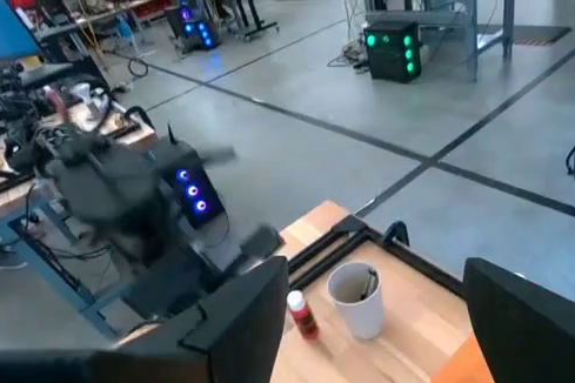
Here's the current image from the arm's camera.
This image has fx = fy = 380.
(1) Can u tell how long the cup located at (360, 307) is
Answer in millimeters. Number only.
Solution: 132
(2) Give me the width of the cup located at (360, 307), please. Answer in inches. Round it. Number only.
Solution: 3
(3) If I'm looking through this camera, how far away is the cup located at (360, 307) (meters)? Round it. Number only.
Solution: 0.57
